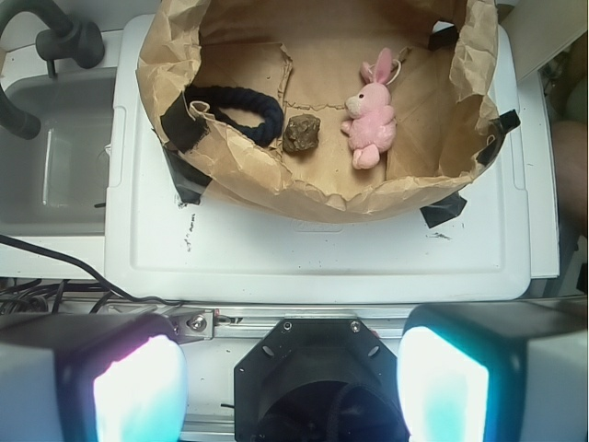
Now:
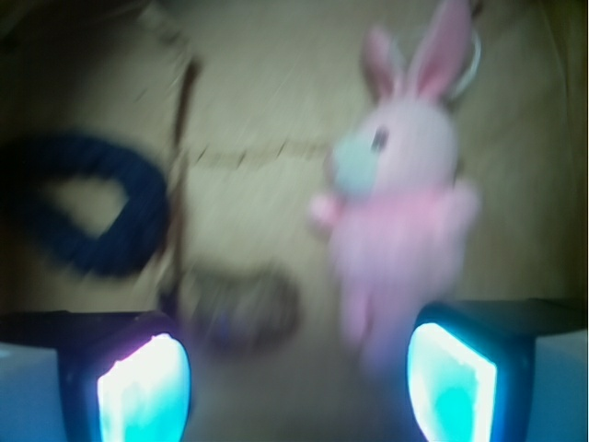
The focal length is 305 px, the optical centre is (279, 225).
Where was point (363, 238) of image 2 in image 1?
[356, 132]
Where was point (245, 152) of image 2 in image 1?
[310, 106]
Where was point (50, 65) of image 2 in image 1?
[223, 58]
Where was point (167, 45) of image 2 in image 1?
[282, 60]
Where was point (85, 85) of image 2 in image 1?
[242, 70]
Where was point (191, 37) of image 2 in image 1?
[291, 58]
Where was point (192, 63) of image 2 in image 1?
[292, 69]
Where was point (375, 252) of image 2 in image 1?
[361, 136]
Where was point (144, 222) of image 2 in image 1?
[277, 122]
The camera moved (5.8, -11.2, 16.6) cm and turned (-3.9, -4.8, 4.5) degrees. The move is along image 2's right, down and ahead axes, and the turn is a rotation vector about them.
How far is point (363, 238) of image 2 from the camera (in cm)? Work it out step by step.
In image 1: (356, 132)
Lens distortion: small
With the camera's turn undone = (356, 132) rotated by (3.9, 4.8, -4.5) degrees = (377, 99)
Disparity in y = 99 - 238 = -139 px
Pixels from centre = 99 - 225 = -126 px
Depth = (focal length · move down - pixels from centre · move ahead) / disparity = (305 · (-11.2) - (-126) · 16.6) / (-139) = (-3416 - (-2091.6)) / (-139) = -1324.4 / (-139) = 9.5 cm
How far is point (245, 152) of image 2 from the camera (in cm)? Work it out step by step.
In image 1: (310, 106)
Lens distortion: small
With the camera's turn undone = (310, 106) rotated by (3.9, 4.8, -4.5) degrees = (327, 77)
Disparity in x = 327 - 245 = 82 px
Pixels from centre = 327 - 279 = 48 px
Depth = (focal length · move right - pixels from centre · move ahead) / disparity = (305 · 5.8 - 48 · 16.6) / 82 = (1769 - 796.8) / 82 = 972.2 / 82 = 11.9 cm
